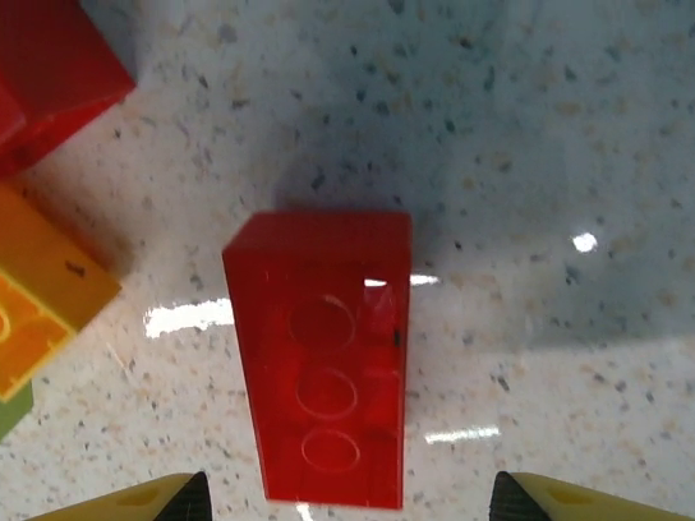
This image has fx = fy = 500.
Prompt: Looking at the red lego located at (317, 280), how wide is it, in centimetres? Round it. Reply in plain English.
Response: Approximately 3 cm.

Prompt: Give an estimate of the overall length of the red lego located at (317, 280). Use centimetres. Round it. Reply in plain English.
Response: Looks like 6 cm.

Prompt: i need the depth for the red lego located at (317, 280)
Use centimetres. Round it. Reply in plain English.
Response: Approximately 9 cm.

